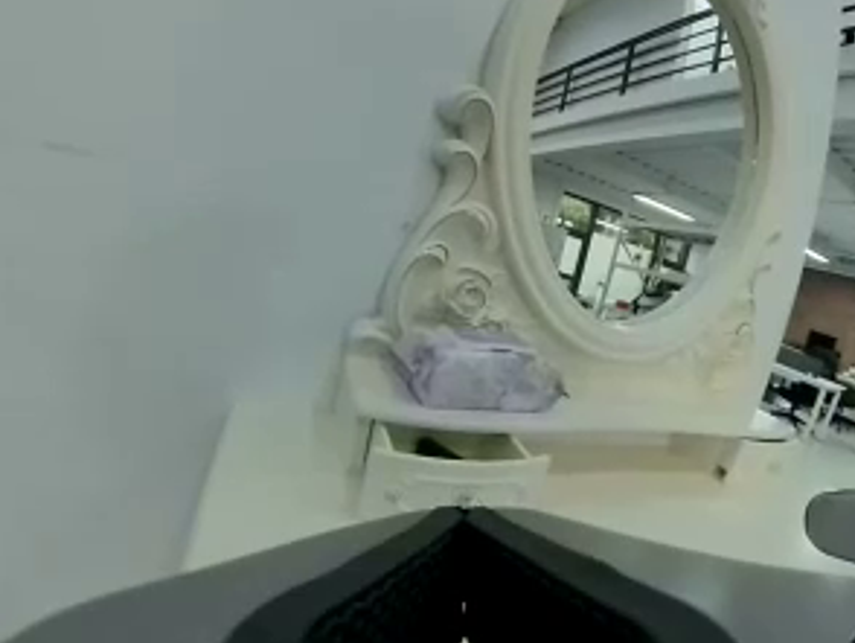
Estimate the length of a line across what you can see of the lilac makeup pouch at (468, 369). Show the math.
Physical size ≈ 15.6 cm
Opposite edges: (401, 366), (552, 374)
Size in the image = √((552 − 401)² + (374 − 366)²) = 151 px
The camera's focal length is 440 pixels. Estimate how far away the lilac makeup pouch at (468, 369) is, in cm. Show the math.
Depth = focal length × physical size / size in the image = 440 × 15.6 / 151 = 45.5 cm
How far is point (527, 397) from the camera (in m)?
0.449
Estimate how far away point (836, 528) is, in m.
0.118
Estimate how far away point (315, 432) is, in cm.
48.0
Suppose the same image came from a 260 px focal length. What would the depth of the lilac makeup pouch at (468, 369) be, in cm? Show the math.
Depth = focal length × physical size / size in the image = 260 × 15.6 / 151 = 26.9 cm
